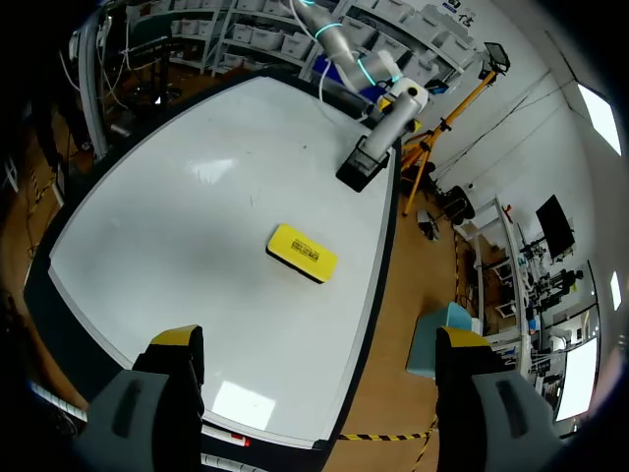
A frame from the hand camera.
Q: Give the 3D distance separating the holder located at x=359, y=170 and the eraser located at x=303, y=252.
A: Approximately 25.4 centimeters
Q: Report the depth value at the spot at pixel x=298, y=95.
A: Approximately 59.3 centimeters
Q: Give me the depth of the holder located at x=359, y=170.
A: Approximately 45.3 centimeters
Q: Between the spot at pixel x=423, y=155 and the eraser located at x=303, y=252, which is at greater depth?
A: The spot at pixel x=423, y=155
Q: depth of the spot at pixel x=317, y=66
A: Approximately 141.5 centimeters
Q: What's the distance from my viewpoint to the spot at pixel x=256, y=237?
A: Approximately 32.1 centimeters
